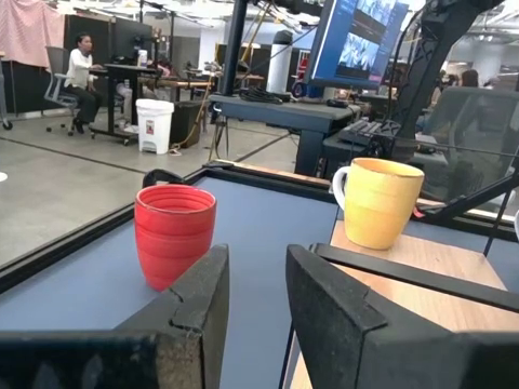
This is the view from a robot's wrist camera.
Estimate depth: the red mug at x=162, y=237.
359 mm or so.

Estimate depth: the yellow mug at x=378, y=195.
423 mm or so.

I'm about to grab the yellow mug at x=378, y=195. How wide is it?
I'd say 110 mm.

